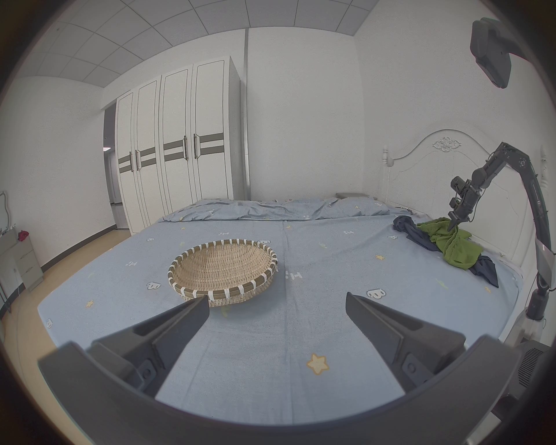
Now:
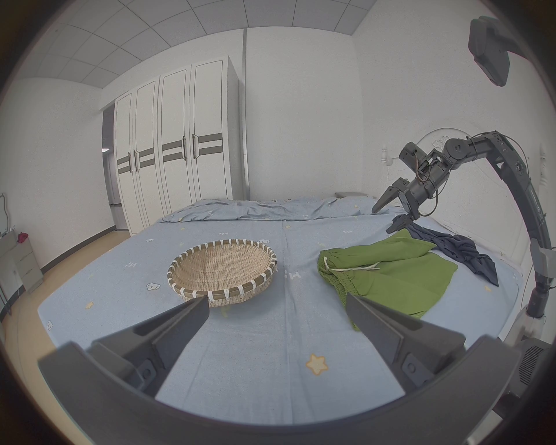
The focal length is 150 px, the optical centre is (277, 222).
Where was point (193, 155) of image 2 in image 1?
[194, 155]
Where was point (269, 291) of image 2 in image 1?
[269, 291]
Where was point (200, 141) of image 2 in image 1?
[201, 140]
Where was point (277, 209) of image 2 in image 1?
[278, 209]
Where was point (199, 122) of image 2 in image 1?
[200, 122]
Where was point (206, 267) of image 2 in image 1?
[206, 267]
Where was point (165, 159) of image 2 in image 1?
[166, 158]
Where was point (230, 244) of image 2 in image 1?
[230, 244]
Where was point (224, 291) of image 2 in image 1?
[224, 291]
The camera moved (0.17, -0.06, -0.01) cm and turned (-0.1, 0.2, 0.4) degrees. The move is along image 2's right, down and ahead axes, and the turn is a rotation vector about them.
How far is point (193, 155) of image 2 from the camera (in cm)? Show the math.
Same point in image 1: (194, 155)
Lens distortion: too large to triangulate
Depth by eye ~ 126.1 cm
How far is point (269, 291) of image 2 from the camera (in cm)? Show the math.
Same point in image 1: (269, 291)
Lens distortion: small
Without the rotation = (269, 291) rotated by (0.1, -0.2, -0.4) degrees = (269, 291)
Shift in x = 269 - 269 = 0 px, too small to triangulate
Depth by eye ~ 35.6 cm
